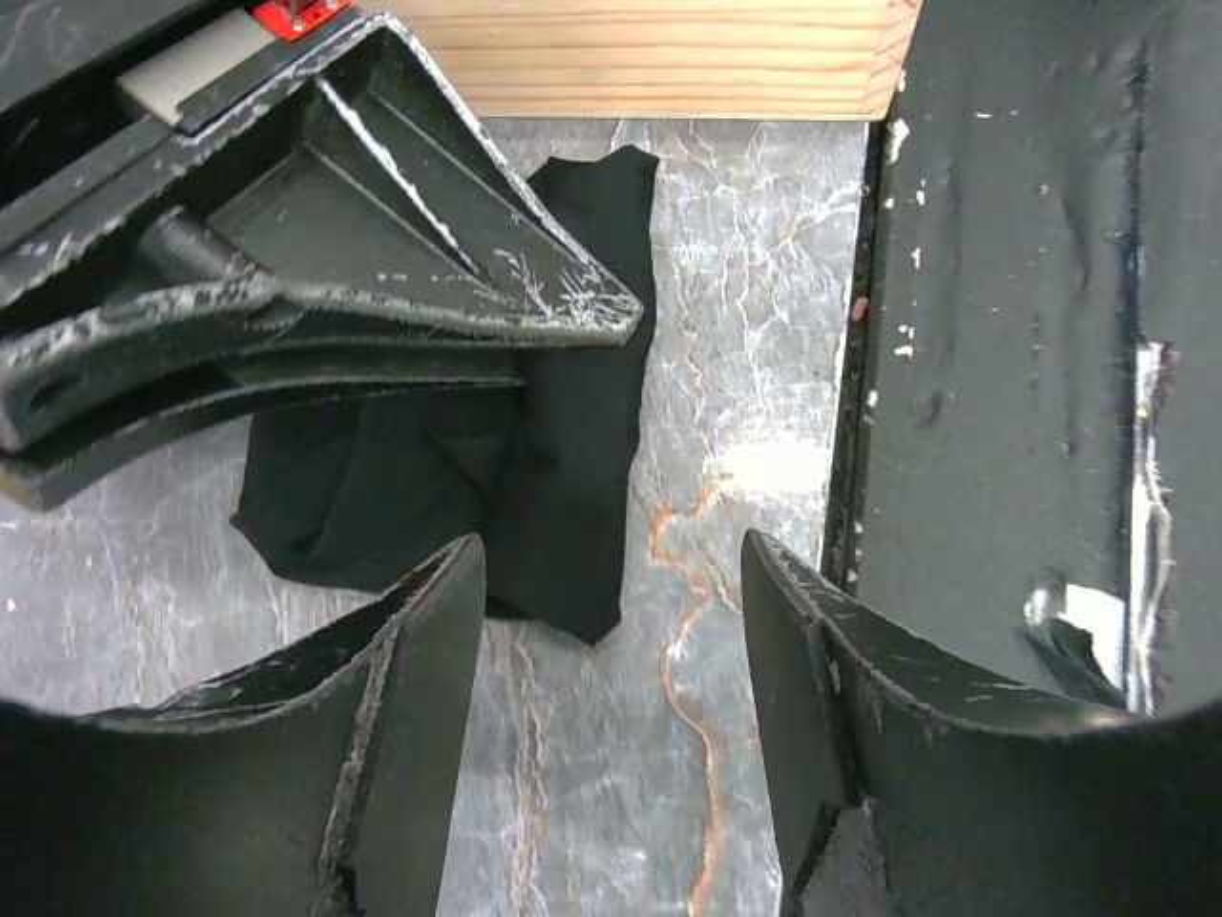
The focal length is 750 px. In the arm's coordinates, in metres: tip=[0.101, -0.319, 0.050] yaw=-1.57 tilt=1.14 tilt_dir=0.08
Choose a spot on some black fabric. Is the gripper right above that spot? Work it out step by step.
Black fabric: pixel (358, 488)
Spot straight below the gripper: (640, 574)
Error right in the image ≈ -0.072 m
Error up in the image ≈ 0.022 m
Image right, in the arm's axes = (cos(yaw), sin(yaw)) = (cos(-1.57), sin(-1.57)) = (0.001, -1.000)
Image up, in the arm's axes = (-sin(yaw), cos(yaw)) = (1.000, 0.001)
Move = error right × image right + error up × image up = -0.072 × (0.001, -1.000) + 0.022 × (1.000, 0.001) = (0.022, 0.072) m
New position = tip + move = (0.101, -0.319) + (0.022, 0.072) = (0.123, -0.247) m
Length of the move = √(0.022² + 0.072²) = 0.075 m
Lined up (within 0.02 m)? 0.075 ≥ 0.02, so no
